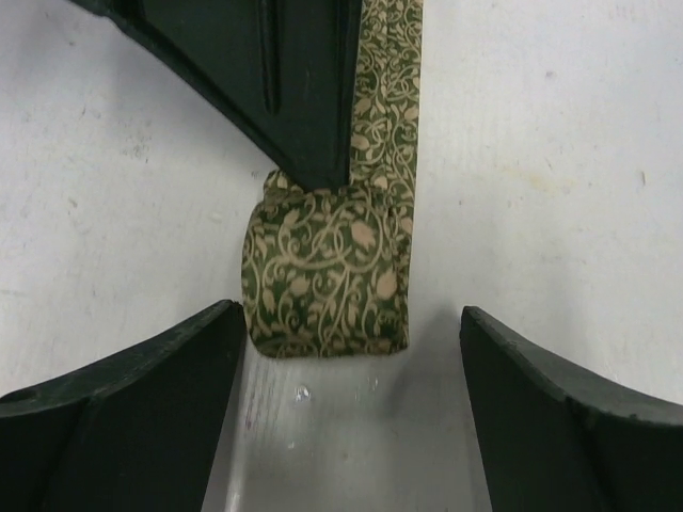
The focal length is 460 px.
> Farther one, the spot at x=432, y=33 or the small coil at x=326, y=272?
The spot at x=432, y=33, by depth.
